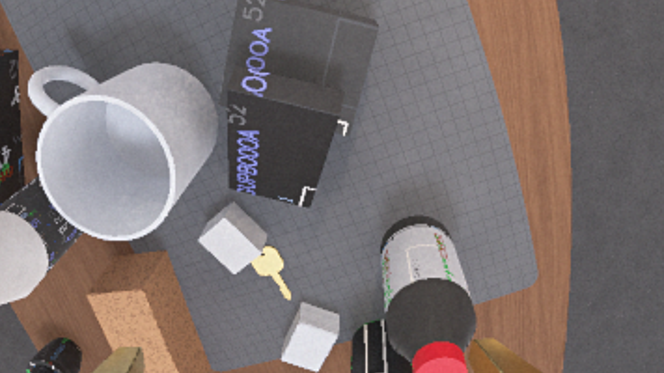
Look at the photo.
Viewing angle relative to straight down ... 23°
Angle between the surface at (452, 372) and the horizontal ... 1°
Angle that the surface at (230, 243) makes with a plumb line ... 90°
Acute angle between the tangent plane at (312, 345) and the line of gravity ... 90°
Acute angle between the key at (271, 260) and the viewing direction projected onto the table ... 30°
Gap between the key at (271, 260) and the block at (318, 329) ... 1.0 cm
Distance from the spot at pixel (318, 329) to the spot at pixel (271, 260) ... 6.6 cm
